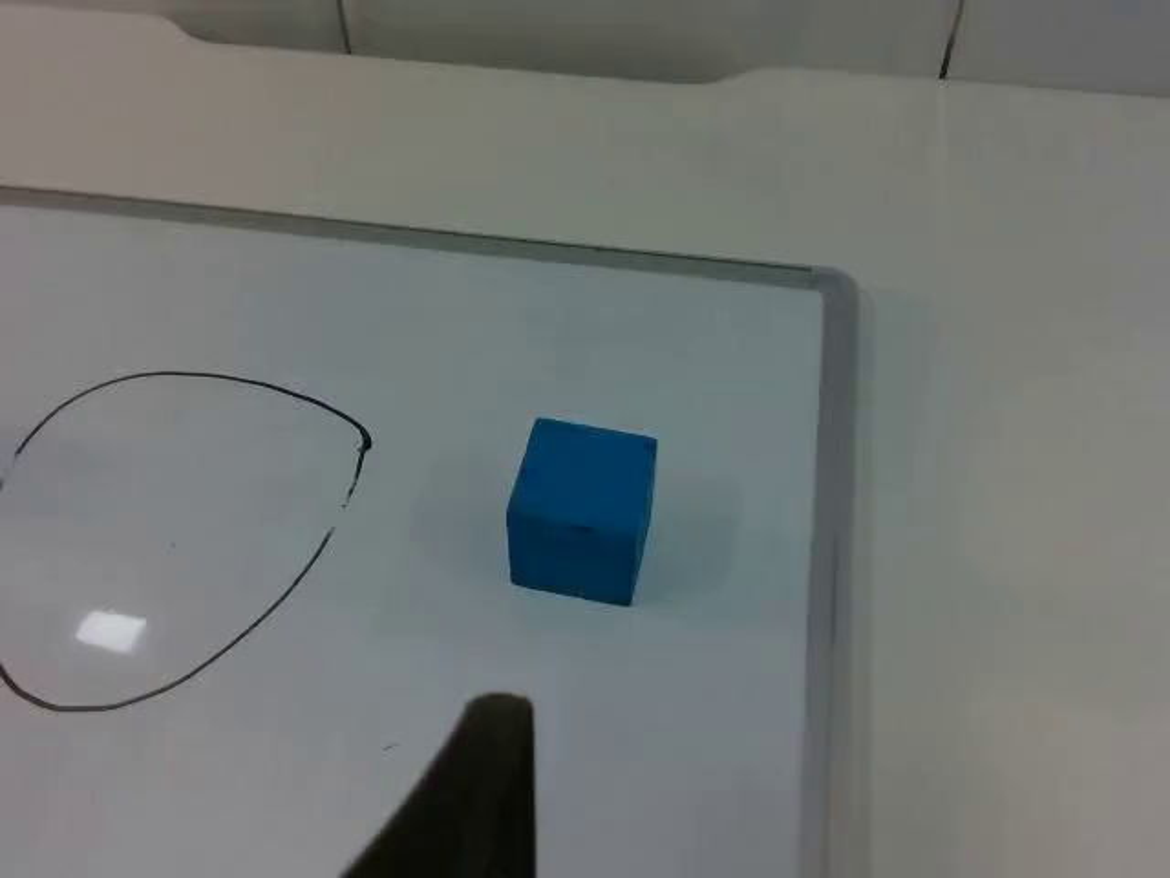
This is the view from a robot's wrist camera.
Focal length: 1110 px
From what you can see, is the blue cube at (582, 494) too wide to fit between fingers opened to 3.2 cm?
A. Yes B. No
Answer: A
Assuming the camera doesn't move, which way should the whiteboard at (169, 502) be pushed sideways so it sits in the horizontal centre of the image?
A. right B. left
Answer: A
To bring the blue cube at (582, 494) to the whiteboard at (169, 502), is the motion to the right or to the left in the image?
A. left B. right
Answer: A
